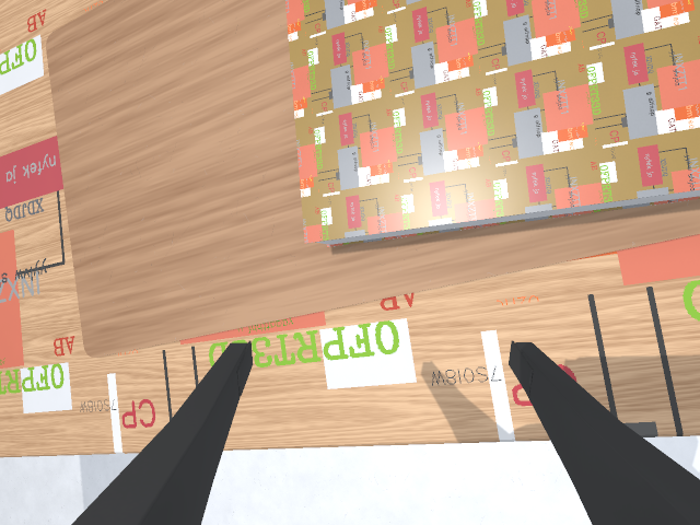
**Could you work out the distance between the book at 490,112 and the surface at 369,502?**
approximately 92.1 centimeters

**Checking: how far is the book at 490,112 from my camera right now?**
approximately 24.9 centimeters

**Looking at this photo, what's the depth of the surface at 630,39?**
approximately 22.6 centimeters

